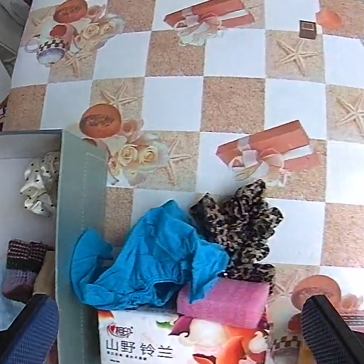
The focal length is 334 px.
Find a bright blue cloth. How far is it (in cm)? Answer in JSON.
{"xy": [154, 264], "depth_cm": 28.3}
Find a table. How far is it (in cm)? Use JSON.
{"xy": [284, 107], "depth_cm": 32.3}
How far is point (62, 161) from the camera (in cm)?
26.3
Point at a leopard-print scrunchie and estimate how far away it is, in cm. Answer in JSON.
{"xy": [241, 226], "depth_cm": 30.7}
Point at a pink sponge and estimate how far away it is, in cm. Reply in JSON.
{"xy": [225, 296], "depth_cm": 26.4}
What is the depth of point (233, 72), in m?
0.34
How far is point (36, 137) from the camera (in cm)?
28.4
